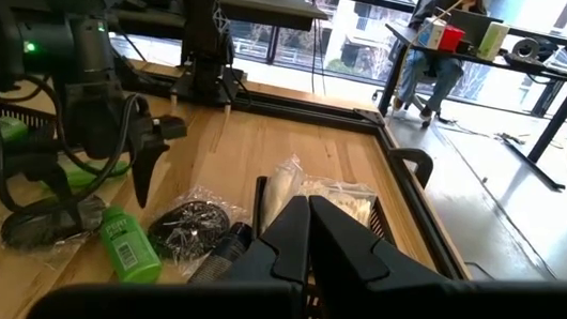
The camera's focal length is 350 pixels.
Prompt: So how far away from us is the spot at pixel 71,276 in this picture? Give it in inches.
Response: 12.8

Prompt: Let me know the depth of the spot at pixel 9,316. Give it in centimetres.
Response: 28.6

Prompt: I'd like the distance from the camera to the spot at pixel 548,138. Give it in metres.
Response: 2.783

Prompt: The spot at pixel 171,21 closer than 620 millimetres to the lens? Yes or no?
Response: no

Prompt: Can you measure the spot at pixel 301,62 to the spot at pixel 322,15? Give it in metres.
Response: 2.502

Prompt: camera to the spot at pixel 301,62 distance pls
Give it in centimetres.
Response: 354.7

